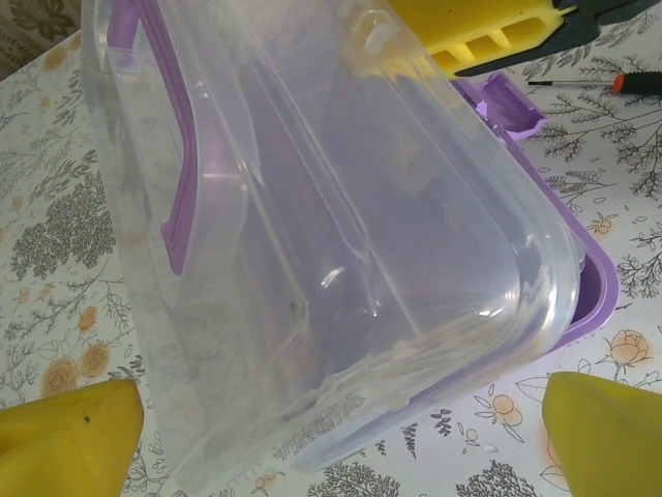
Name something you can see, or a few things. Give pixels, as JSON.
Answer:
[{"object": "clear lid", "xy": [341, 207]}]

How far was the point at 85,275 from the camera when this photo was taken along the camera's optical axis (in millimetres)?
367

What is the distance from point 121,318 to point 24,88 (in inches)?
14.89

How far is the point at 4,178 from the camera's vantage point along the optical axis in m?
0.460

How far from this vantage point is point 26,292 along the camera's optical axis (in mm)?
387

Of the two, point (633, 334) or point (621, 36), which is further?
point (621, 36)

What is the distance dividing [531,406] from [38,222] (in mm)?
472

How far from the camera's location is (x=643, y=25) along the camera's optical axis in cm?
26.5

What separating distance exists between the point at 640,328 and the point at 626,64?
172 millimetres

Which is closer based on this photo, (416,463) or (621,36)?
(416,463)

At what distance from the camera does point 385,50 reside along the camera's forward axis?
0.403 ft

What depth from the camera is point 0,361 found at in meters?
0.369

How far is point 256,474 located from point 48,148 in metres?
0.421

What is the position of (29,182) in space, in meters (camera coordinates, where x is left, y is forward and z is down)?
(0.337, 0.440, -0.073)

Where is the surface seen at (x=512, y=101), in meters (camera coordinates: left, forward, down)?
(-0.109, 0.246, -0.090)

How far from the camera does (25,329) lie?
14.64 inches

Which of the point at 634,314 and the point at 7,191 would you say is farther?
the point at 7,191

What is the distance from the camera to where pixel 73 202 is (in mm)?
405
